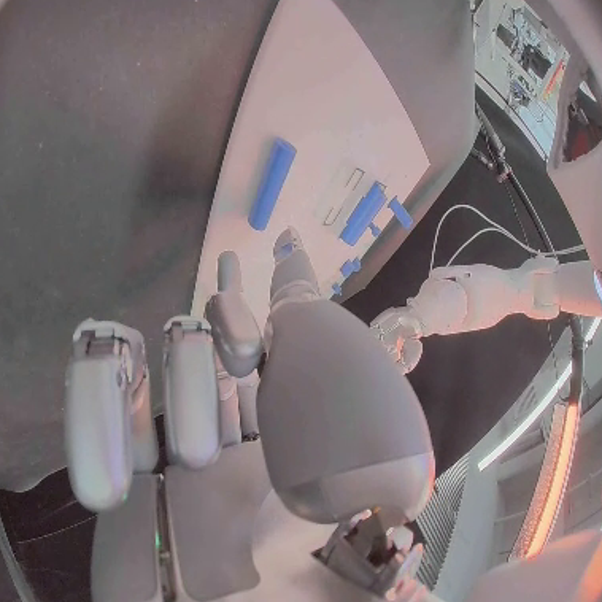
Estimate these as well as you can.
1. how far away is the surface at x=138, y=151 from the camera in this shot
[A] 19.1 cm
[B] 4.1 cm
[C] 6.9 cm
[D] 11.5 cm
[C]
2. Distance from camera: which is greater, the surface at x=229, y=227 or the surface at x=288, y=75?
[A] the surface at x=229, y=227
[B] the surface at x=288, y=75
[A]
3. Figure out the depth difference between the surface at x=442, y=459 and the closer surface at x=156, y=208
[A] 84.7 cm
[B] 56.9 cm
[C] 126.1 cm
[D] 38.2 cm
[A]
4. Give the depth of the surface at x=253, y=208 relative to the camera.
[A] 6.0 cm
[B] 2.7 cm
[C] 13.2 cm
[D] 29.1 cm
[C]
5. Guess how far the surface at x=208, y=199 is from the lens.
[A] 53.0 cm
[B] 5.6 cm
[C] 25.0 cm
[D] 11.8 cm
[D]
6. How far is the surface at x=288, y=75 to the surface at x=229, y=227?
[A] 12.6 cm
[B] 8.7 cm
[B]
